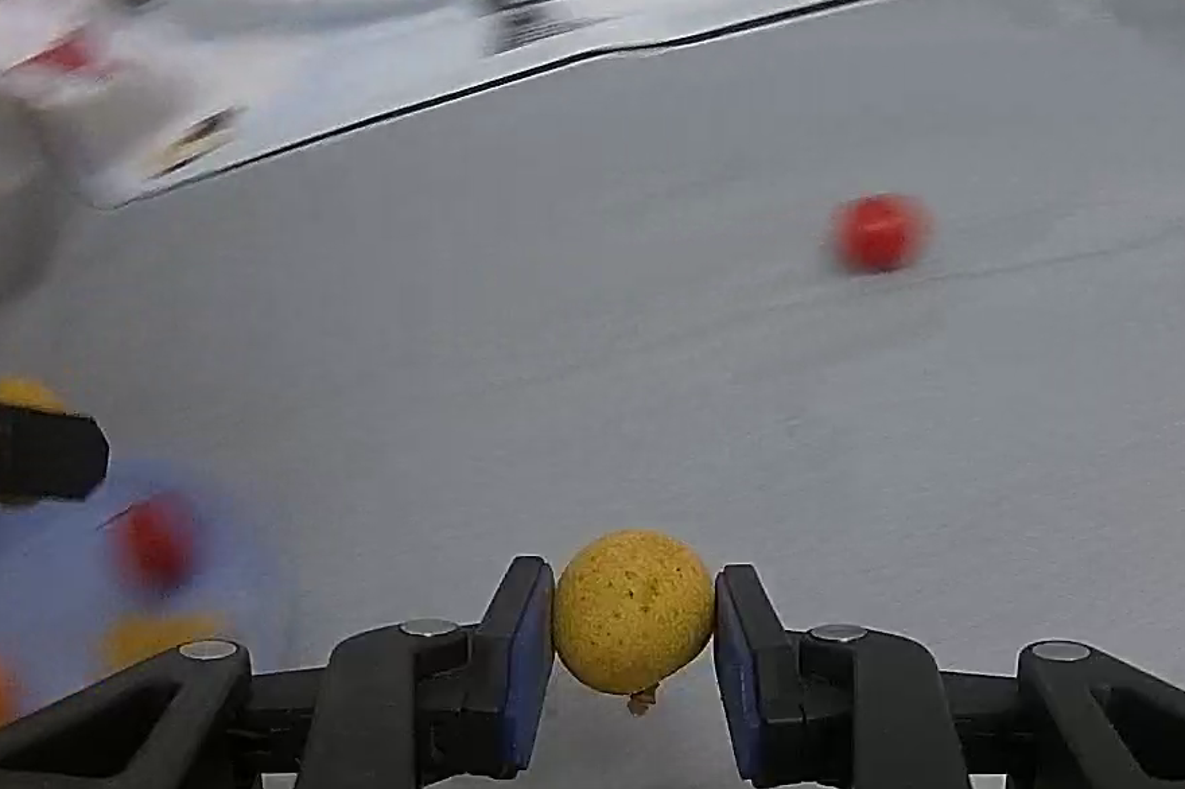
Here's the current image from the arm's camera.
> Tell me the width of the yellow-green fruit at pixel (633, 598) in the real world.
2.3 cm
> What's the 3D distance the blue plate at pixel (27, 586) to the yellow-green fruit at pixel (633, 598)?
33.3 cm
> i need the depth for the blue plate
34.6 cm
